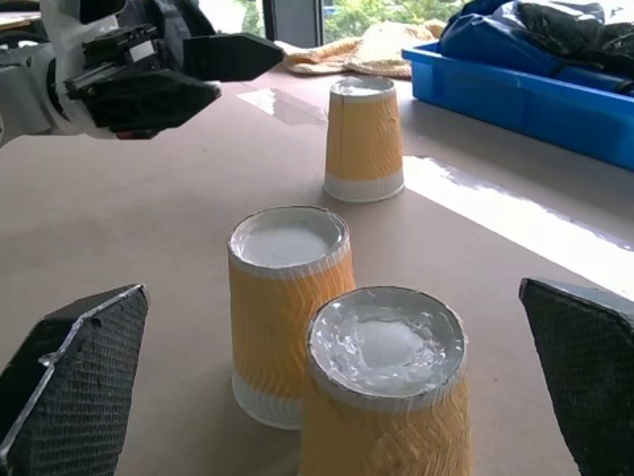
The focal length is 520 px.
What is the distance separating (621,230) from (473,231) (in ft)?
0.328

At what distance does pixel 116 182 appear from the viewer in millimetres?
491

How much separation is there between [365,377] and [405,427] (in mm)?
19

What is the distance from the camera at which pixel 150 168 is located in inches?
20.38

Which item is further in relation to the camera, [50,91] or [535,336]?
[50,91]

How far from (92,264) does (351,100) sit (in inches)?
8.92

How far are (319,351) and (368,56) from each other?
0.674 metres

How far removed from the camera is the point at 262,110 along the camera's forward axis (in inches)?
25.73

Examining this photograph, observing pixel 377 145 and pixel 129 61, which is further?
pixel 377 145

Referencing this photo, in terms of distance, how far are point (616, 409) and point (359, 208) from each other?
345 millimetres

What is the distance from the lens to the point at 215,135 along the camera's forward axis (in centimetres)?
58.7

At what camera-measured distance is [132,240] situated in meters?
0.397

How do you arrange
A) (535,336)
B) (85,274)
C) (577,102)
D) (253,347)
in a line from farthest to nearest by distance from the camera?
(577,102) > (85,274) > (253,347) > (535,336)

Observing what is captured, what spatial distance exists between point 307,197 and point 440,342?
10.99 inches

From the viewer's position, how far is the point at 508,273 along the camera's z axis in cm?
33.7

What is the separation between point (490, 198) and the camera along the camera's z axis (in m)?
0.424

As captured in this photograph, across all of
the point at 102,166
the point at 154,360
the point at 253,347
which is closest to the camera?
the point at 253,347

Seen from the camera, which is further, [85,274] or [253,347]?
[85,274]

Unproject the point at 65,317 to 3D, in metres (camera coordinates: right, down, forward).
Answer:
(-0.037, 0.012, 0.074)

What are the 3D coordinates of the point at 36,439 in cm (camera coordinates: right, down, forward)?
(-3.3, 2.4, 6.0)

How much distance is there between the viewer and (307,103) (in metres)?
0.664

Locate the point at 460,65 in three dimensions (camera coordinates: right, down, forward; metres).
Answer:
(0.149, -0.179, 0.551)

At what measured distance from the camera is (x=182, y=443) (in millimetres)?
236
